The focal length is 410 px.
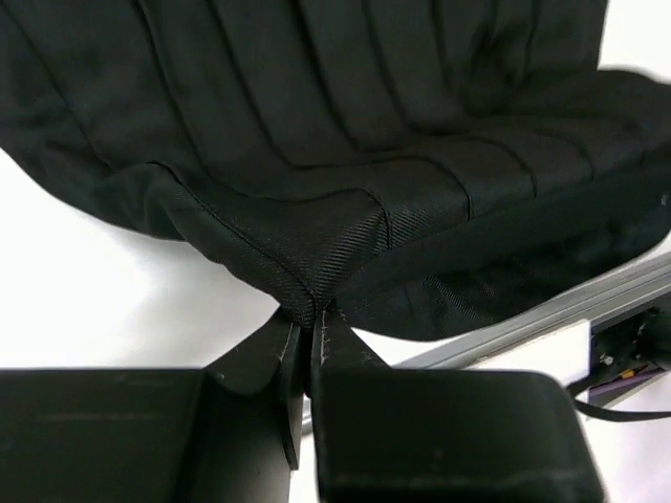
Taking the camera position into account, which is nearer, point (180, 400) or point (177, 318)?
point (180, 400)

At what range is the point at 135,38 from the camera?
0.748 feet

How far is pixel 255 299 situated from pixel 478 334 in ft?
0.735

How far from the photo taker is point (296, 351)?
101mm

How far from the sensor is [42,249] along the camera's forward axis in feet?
0.795

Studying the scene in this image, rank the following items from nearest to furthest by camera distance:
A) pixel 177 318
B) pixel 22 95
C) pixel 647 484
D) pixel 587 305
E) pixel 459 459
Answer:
pixel 459 459, pixel 22 95, pixel 177 318, pixel 587 305, pixel 647 484

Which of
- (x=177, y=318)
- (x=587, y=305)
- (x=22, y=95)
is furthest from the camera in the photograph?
(x=587, y=305)

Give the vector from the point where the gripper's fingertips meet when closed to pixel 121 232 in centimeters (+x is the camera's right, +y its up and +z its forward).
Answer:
(-12.5, 3.1, 10.8)

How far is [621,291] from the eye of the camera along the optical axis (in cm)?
46.5

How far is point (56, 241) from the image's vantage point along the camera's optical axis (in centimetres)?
24.4

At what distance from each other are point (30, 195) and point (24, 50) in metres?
0.076

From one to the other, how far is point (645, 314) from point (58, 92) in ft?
1.969

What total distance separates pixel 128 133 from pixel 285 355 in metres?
0.201

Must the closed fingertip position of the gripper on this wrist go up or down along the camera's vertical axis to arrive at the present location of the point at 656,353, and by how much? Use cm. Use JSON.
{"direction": "down", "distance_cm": 9.6}

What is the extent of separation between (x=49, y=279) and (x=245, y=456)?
24.6 centimetres

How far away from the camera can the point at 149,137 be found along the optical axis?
23.7cm

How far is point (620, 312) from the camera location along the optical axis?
1.542 feet

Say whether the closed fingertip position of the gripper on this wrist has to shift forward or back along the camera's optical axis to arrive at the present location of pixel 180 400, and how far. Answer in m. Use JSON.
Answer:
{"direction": "back", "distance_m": 0.113}

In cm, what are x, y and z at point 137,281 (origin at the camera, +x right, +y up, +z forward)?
(-12.4, -1.7, 26.7)

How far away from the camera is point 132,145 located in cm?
23.4

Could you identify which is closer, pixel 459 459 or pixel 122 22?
pixel 459 459

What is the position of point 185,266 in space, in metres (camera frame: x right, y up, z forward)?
(-0.096, -0.008, 0.277)

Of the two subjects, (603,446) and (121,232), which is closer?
(121,232)

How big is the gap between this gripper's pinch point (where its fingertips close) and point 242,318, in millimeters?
161

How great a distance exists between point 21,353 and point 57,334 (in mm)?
22

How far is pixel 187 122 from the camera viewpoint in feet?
0.797

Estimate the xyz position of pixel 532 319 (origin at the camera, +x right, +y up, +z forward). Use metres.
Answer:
(0.209, -0.065, 0.419)
